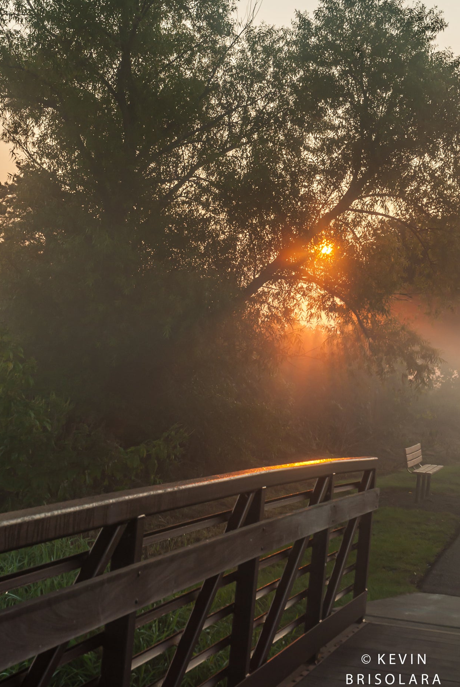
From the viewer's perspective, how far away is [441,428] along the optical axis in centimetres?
2788

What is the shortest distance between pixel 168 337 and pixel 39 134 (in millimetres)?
4909

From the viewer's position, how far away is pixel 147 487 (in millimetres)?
2431

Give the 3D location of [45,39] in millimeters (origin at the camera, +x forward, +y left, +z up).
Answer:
(13358, 3572, 5861)

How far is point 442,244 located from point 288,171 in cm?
415

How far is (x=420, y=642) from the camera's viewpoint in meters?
4.60

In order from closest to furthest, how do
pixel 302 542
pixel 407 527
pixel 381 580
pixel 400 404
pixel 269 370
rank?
pixel 302 542 → pixel 381 580 → pixel 407 527 → pixel 269 370 → pixel 400 404

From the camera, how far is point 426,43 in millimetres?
14922

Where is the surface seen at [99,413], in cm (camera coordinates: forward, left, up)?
(1393, 261, -139)

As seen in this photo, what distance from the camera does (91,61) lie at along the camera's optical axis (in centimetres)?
1345

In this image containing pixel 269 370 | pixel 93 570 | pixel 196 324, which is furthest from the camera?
pixel 269 370

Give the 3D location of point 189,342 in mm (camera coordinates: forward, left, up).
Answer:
(14150, 832, 17)

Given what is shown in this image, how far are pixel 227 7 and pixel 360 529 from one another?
1259cm

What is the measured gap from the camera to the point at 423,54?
14602mm

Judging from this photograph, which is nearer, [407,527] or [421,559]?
[421,559]

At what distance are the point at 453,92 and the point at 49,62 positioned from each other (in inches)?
332

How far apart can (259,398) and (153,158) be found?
6.69m

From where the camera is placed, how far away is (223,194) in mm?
14353

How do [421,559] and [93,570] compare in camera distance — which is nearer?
[93,570]

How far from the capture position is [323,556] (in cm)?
415

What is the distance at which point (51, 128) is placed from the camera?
45.0 ft

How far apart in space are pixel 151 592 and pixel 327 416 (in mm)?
20109

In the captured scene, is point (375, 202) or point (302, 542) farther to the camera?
point (375, 202)
